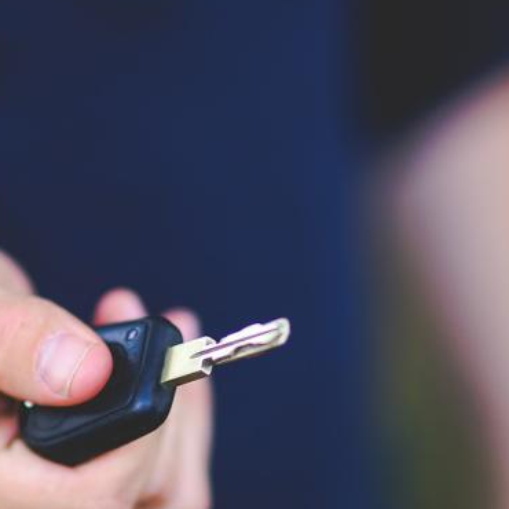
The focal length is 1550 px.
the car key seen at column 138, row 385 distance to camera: 0.39 meters
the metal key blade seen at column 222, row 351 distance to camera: 0.38 meters
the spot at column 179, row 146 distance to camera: 0.58 meters
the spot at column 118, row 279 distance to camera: 0.57 meters
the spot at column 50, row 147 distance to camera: 0.56 meters
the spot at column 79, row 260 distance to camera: 0.57 meters
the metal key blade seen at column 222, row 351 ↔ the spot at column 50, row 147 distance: 0.20 meters
